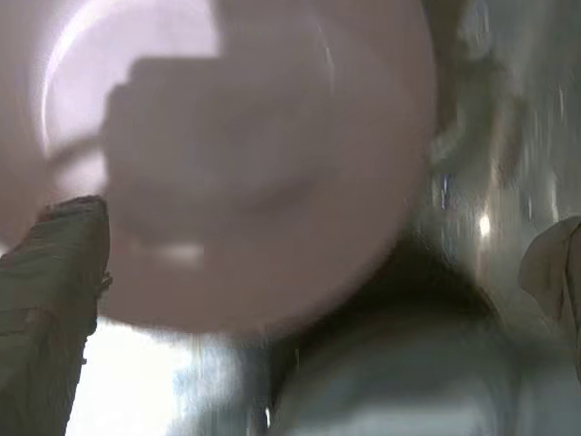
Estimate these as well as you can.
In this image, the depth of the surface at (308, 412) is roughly 0.23 metres.
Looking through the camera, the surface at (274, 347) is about 0.22 metres away.
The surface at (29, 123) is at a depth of 0.19 metres.
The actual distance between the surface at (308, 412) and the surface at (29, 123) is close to 0.13 metres.
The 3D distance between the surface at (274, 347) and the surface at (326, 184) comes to 0.06 metres.
